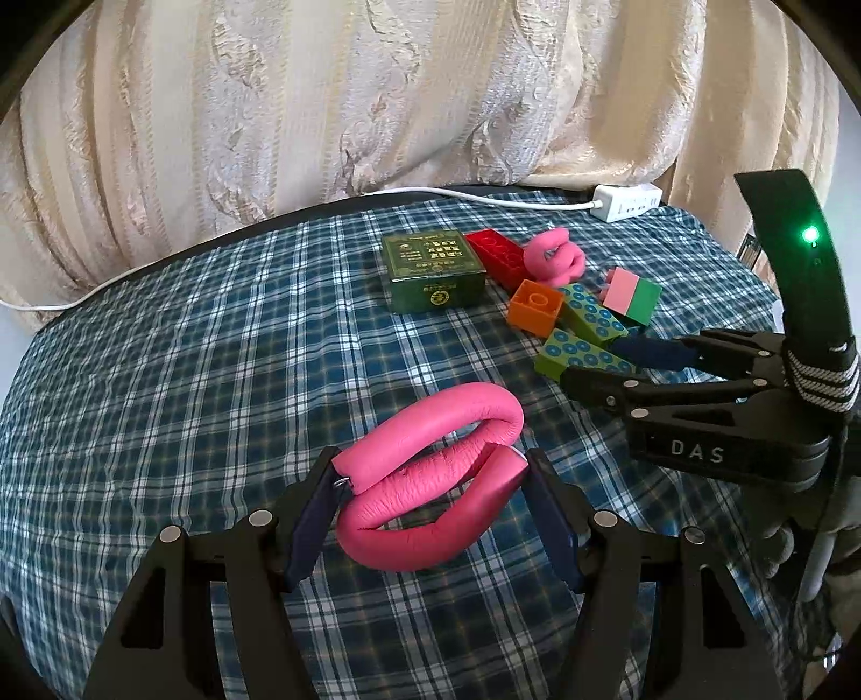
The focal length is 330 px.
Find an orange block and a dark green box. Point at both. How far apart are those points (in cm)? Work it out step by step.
Orange block: at (533, 309), depth ~ 20.1 cm
Dark green box: at (435, 271), depth ~ 21.5 cm
Difference across the image ~ 6.8 cm
Depth difference = 21.5 - 20.1 = 1.4 cm
Distance = sqrt(difference across the image**2 + depth difference**2) = sqrt(6.8**2 + 1.4**2) = 6.9 cm
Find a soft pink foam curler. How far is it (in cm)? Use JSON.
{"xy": [387, 494], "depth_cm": 10.4}
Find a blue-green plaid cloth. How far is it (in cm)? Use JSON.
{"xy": [195, 390], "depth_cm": 18.6}
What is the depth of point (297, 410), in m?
0.178
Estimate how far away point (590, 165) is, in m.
0.360
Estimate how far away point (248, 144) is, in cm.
27.3
